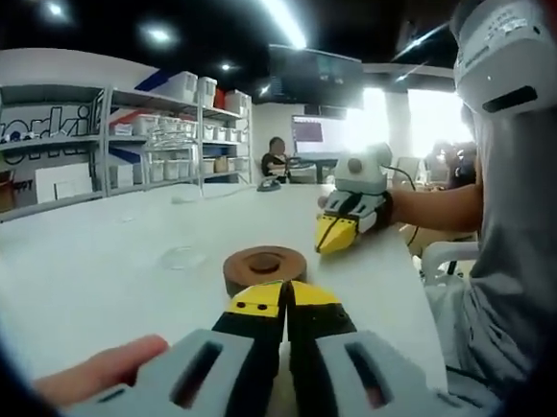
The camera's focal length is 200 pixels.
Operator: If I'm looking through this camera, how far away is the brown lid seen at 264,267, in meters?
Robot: Approximately 0.175 m.
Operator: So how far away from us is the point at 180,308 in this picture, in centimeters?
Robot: The camera is 14.4 cm from the point at 180,308.
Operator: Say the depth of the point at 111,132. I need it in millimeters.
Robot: Roughly 1449 mm from the viewpoint.
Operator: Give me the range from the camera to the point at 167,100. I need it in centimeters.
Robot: It's about 206.5 cm away.
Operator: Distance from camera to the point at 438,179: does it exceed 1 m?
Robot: yes
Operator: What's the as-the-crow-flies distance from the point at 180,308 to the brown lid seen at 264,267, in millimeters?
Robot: About 84 mm.
